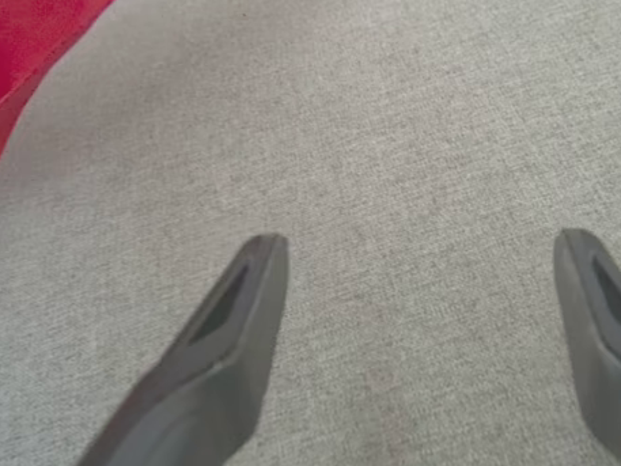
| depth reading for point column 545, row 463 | 5.6 inches |
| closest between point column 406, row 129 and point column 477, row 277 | point column 477, row 277 |
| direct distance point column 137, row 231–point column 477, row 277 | 4.5 inches |
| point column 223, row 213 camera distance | 8.8 inches |
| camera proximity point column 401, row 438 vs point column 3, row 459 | point column 401, row 438 |
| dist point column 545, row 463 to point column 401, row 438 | 1.4 inches |
